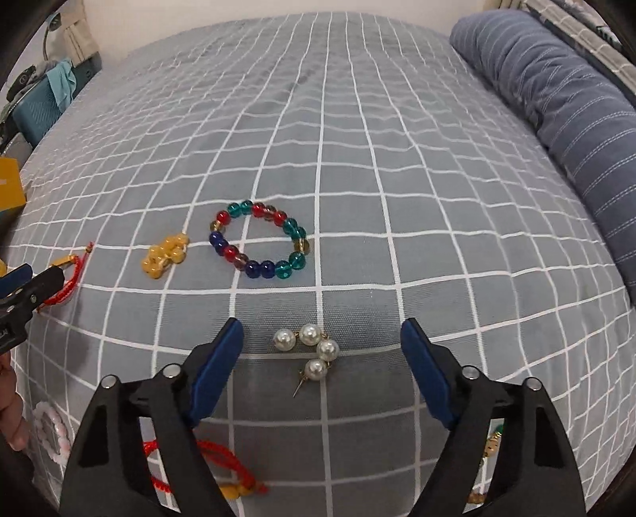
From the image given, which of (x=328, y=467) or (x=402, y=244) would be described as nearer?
(x=328, y=467)

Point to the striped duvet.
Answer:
(557, 92)

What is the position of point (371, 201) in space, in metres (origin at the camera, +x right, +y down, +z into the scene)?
(0.034, -0.043, 0.177)

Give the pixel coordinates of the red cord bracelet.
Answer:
[66,278]

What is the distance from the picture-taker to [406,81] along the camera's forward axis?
0.34 meters

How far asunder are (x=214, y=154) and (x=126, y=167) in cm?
12.7

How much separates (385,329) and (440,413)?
0.231 ft

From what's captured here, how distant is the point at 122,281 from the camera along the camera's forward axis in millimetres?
132

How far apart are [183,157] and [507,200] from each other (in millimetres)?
332

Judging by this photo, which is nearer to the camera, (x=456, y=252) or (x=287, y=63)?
(x=456, y=252)

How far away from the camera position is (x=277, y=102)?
268 mm

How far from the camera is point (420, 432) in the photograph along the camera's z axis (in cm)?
10.1

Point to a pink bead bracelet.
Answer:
(50,432)

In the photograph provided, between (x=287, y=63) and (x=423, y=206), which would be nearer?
(x=423, y=206)

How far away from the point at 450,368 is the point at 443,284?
0.08 metres

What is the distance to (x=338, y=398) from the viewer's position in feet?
0.36

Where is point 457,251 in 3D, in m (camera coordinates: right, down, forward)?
(0.095, -0.006, 0.157)

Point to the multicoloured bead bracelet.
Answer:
(258, 241)

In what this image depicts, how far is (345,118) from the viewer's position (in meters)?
0.25

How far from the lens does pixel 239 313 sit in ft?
0.42

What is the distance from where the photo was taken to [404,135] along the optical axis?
23.6 cm
